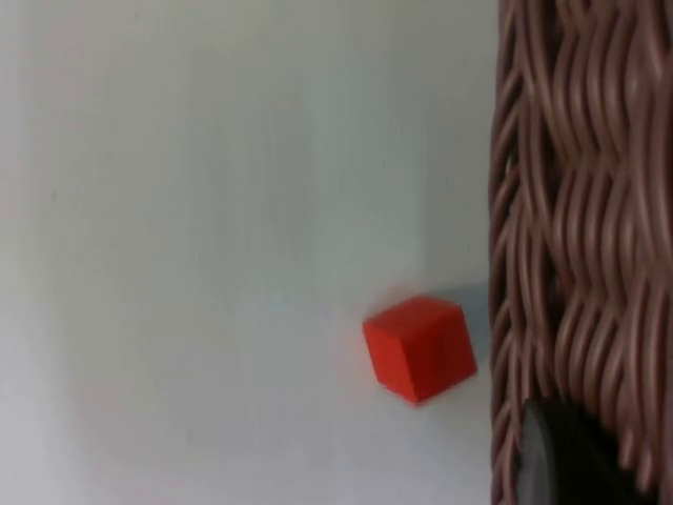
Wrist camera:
Width of the small red block near <421, 348> please.
1: 3.9 cm
2: 2.4 cm
=> 1
